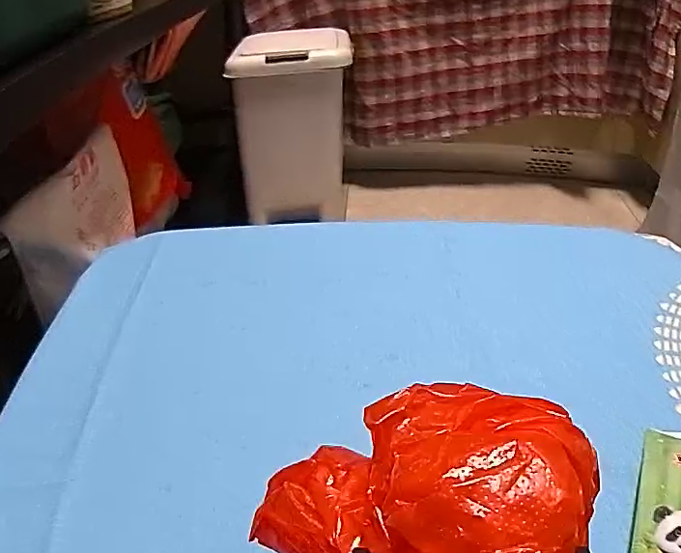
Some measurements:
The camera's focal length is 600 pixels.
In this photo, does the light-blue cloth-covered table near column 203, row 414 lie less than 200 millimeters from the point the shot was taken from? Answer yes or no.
No.
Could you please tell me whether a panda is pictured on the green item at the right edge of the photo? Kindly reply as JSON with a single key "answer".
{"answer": "yes"}
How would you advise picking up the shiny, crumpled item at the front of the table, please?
Grip it gently to avoid tearing the thin plastic.
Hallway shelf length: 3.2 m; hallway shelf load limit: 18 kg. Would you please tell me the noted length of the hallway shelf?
3.2 m
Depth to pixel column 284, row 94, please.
Around 900 millimeters.
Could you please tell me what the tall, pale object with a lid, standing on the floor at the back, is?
It looks like a lidded trash bin.
